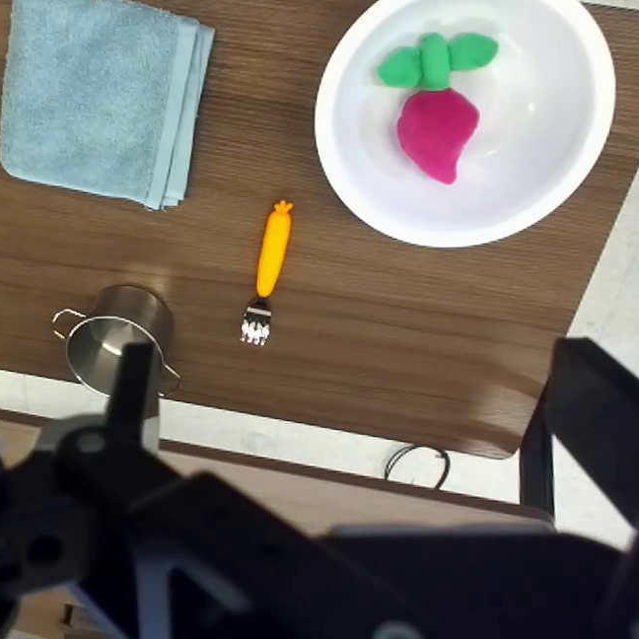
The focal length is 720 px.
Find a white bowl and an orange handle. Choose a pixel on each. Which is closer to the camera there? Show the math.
White bowl: pixel (540, 93), depth ≈ 54.6 cm
Orange handle: pixel (277, 221), depth ≈ 64.4 cm
Depths: 54.6 < 64.4
Closer to the camera: white bowl
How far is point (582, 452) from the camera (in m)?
0.147
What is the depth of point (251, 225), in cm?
66.5
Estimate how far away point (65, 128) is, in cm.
61.7
